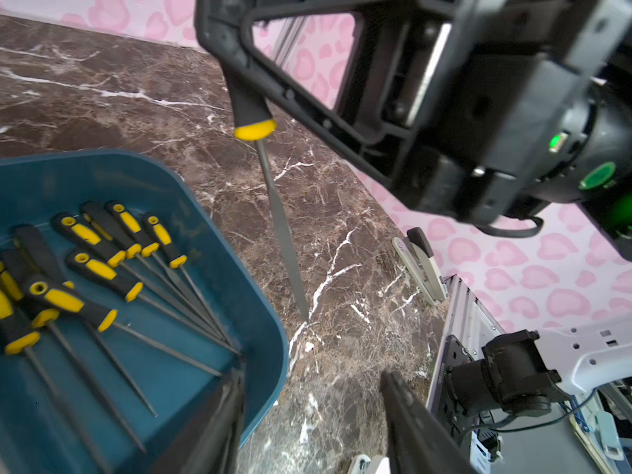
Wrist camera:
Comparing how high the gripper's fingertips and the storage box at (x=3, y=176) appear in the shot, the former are lower.
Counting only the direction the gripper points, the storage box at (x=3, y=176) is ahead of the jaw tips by 12.3 cm.
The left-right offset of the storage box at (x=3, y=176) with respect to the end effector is 21.9 cm left.
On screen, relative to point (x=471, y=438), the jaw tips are higher.
